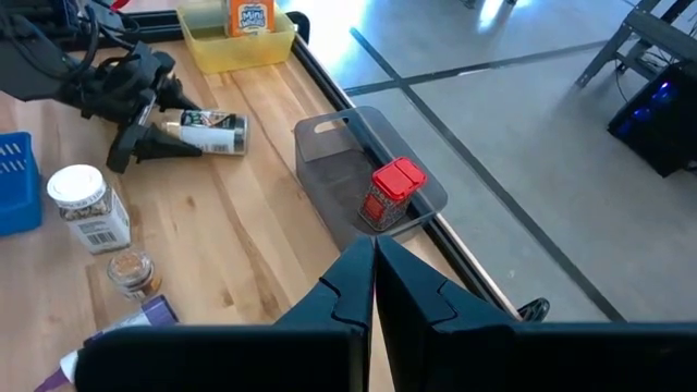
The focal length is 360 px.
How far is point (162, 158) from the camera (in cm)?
49.8
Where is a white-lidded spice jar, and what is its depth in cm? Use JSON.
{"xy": [88, 201], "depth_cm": 33.1}
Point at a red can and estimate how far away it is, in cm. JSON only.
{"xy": [398, 178], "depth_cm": 44.4}
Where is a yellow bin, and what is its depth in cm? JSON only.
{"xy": [221, 53], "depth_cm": 59.9}
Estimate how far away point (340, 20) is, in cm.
258.3
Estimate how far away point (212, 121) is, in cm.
47.8
